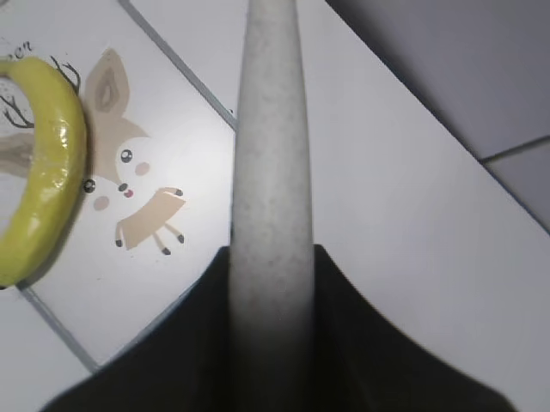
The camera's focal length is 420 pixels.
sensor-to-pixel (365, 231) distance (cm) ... 36
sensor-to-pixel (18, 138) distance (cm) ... 35
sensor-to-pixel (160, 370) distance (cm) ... 6
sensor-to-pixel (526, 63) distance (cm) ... 27
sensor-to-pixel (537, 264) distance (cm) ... 36
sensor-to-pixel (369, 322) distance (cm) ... 8
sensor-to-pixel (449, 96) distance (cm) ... 36
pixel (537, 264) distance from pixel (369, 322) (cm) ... 35
